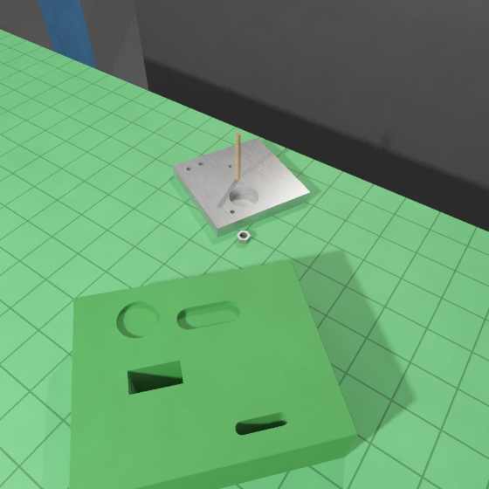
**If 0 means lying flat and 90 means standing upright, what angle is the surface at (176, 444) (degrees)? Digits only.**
0

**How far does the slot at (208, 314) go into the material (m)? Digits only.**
0.006

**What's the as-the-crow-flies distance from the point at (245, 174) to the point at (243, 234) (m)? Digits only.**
0.089

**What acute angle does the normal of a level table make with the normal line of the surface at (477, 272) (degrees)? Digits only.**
0

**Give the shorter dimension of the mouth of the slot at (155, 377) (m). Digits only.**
0.019

